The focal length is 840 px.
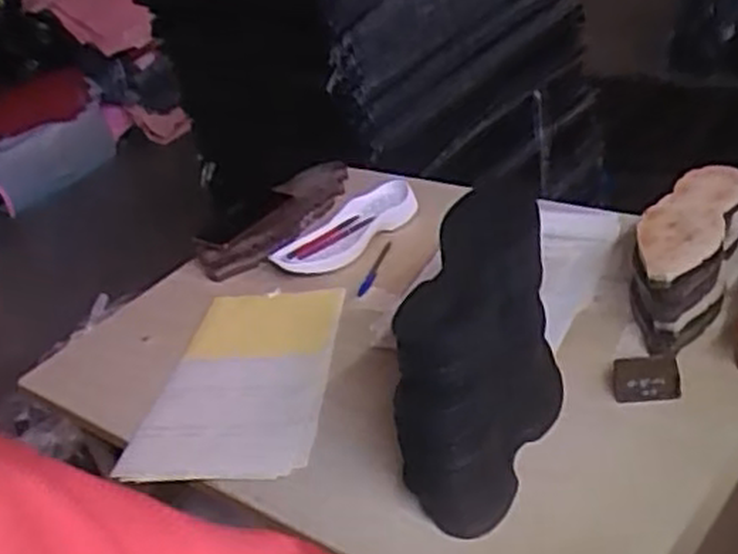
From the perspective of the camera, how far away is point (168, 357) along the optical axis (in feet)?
3.972

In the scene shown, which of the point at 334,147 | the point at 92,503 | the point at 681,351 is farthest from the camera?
the point at 334,147

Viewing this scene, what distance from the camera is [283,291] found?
1253mm

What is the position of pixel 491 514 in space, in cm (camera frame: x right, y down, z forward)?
(12.1, 23.4, 82.0)

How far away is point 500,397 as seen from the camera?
0.815 metres

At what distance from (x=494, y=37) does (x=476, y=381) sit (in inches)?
59.93

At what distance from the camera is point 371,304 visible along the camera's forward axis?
3.876 feet

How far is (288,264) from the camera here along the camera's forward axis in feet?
4.217

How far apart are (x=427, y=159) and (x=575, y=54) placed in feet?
2.538

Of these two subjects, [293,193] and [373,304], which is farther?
[293,193]

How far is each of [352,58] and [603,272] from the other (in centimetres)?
79.8

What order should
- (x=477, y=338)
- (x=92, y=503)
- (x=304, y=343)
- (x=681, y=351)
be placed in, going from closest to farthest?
1. (x=92, y=503)
2. (x=477, y=338)
3. (x=681, y=351)
4. (x=304, y=343)

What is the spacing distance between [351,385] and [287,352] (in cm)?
12.9

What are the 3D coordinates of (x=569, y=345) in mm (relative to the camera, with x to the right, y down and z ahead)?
(243, 83, 1005)

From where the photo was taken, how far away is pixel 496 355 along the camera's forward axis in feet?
2.599

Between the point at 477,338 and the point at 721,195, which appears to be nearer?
the point at 477,338

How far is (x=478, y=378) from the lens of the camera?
0.766 meters

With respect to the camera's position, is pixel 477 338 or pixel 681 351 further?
pixel 681 351

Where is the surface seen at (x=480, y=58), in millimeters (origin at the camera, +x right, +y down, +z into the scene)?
(271, -531, 2042)

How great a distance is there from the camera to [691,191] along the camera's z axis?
3.373 feet

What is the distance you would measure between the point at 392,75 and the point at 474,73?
272 millimetres

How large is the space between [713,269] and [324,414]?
0.485m

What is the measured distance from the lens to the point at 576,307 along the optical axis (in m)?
1.093
